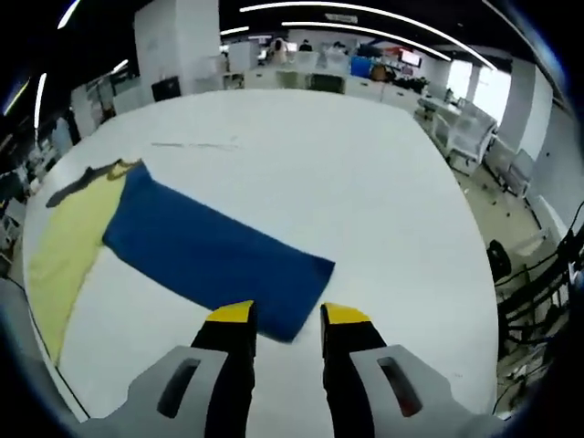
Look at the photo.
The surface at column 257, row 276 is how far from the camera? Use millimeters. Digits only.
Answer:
171
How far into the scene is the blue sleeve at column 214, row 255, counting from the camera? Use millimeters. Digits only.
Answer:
184
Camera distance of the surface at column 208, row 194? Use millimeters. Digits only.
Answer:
249
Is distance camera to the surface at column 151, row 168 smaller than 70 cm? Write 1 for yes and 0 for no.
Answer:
1
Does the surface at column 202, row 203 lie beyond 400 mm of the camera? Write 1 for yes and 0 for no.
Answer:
0
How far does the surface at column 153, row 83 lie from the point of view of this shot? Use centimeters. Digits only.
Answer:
186.6
